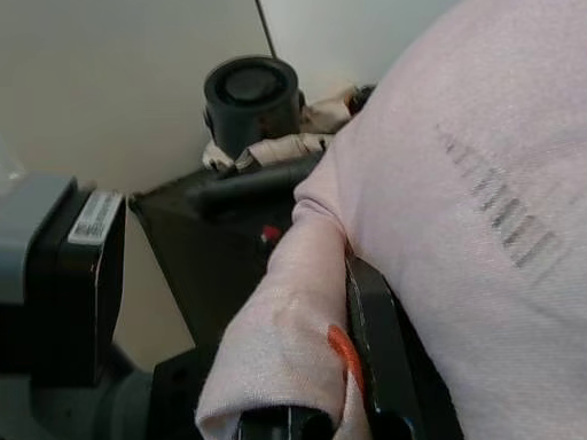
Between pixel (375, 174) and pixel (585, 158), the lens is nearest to pixel (585, 158).
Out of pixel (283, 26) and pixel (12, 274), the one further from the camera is pixel (283, 26).
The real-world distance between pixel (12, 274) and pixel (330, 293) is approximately 6.2 cm.
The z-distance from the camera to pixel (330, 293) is 7.9 cm.
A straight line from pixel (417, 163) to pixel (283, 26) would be 87.9 cm long.
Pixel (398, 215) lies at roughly 8.2 cm from the camera.
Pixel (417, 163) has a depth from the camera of 7.9 cm.
